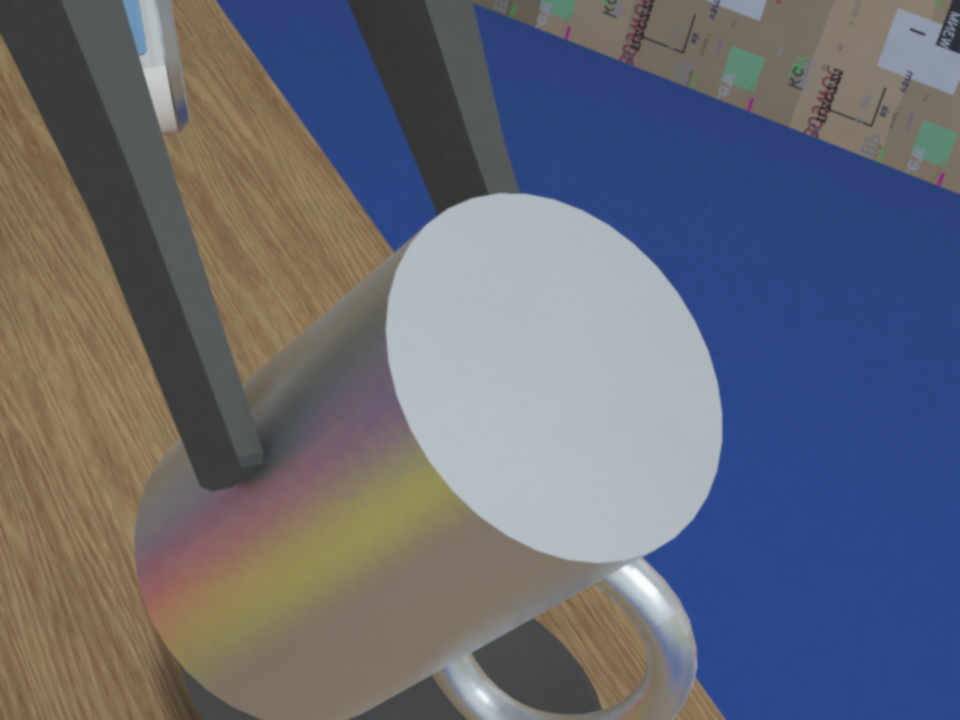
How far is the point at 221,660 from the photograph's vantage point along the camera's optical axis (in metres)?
0.473

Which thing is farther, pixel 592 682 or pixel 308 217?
pixel 308 217

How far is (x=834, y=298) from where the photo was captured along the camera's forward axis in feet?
10.623

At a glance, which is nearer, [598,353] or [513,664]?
[598,353]

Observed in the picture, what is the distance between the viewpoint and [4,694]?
88.6 cm

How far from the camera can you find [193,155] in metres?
1.336

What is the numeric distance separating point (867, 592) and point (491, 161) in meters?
2.157

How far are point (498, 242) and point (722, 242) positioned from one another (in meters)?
2.907

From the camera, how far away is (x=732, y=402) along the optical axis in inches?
113.93

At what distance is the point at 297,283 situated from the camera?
123.3cm

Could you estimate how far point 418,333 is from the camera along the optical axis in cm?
40.6

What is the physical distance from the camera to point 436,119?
0.503 meters

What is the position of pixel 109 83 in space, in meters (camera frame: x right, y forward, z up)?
(-0.073, 0.448, 0.055)

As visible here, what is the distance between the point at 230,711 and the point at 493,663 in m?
0.129

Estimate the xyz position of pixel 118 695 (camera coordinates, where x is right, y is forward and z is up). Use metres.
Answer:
(-0.144, 0.902, -0.134)

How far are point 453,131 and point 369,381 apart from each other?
0.108 meters
